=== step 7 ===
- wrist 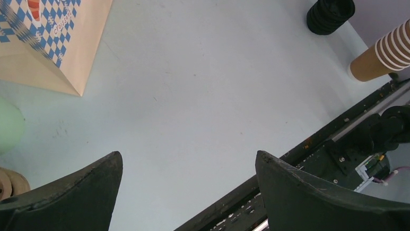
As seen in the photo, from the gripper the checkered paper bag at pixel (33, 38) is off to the left.
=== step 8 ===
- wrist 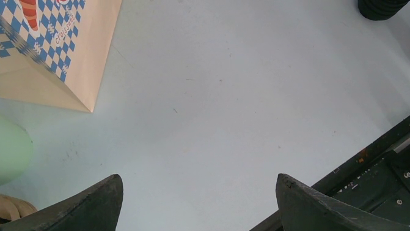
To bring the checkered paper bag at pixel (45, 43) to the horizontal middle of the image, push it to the right.
